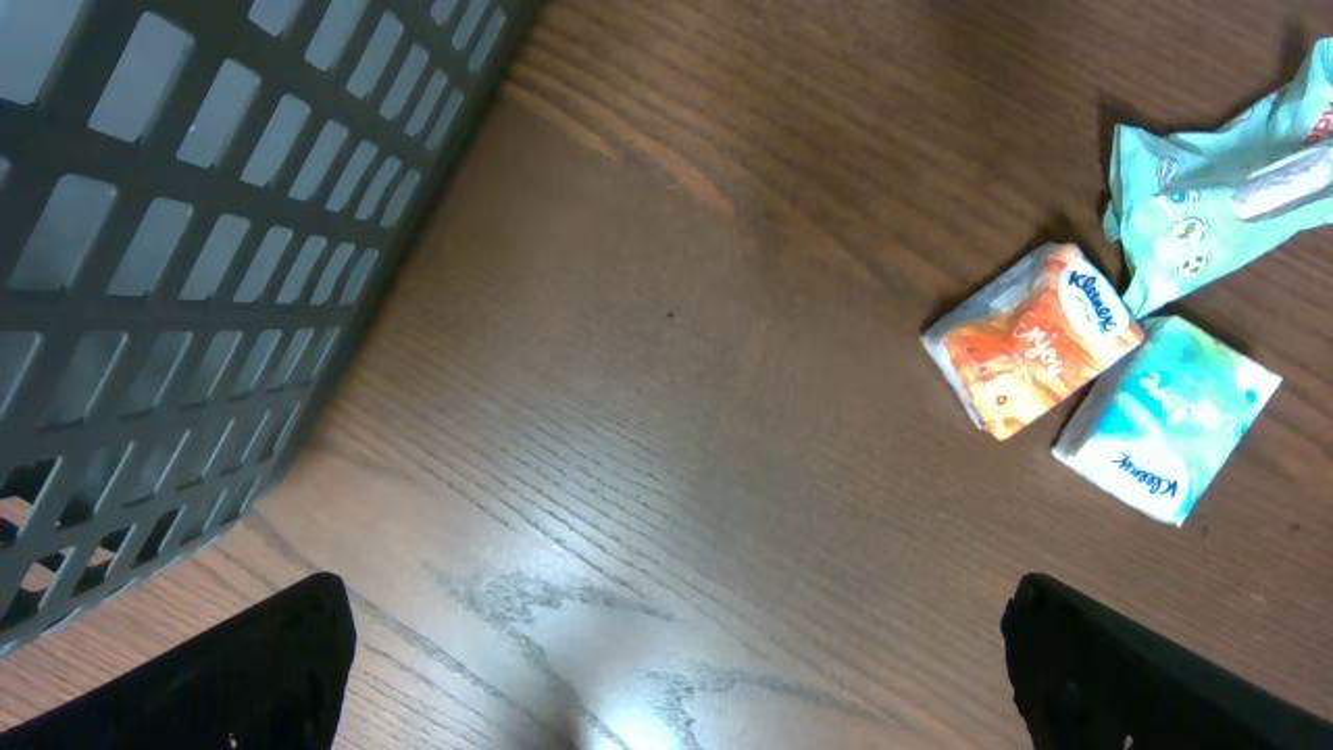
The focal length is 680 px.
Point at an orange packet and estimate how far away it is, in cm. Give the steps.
Pixel: (1044, 330)
Edge pixels: (956, 390), (1109, 281)
Apparent span = sqrt((1109 - 956)^2 + (390 - 281)^2) = 188 px
Actual span ≈ 7.5 cm
Depth = focal length * actual span / apparent span = 680 * 7.5 / 188 = 27.1 cm
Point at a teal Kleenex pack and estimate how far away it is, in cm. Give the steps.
Pixel: (1163, 417)
Edge pixels: (1112, 493), (1216, 342)
Apparent span = sqrt((1216 - 1112)^2 + (493 - 342)^2) = 183 px
Actual span ≈ 7.4 cm
Depth = focal length * actual span / apparent span = 680 * 7.4 / 183 = 27.5 cm
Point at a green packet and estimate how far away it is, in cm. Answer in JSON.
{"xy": [1219, 190], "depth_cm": 26.2}
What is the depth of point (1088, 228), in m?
0.302
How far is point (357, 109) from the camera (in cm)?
20.8
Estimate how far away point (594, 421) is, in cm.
31.8
